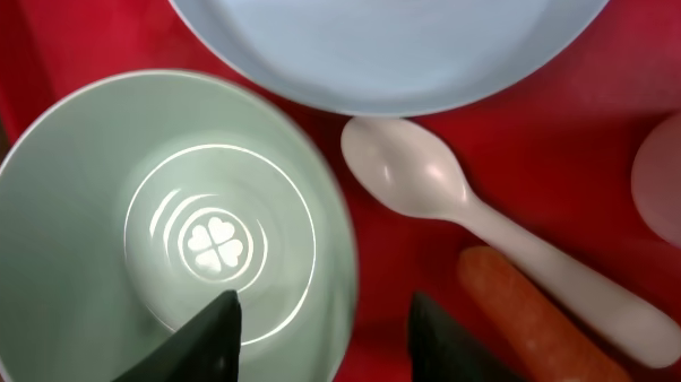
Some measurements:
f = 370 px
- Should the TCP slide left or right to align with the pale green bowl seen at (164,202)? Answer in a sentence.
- To bring the tool in line with the pale green bowl, nudge it left.
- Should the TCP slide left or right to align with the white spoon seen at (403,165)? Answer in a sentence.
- To bring the tool in line with the white spoon seen at (403,165), nudge it right.
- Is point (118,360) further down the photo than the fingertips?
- Yes.
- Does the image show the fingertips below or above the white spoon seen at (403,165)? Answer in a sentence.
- The fingertips appear below the white spoon seen at (403,165) in the image.
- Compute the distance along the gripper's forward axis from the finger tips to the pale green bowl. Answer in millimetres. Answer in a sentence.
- Looking down the gripper's axis, the fingertips are behind the pale green bowl by 66 mm.
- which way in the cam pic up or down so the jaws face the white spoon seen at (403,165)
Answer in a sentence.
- In the camera picture, the jaws need to travel toward the white spoon seen at (403,165) by going up.
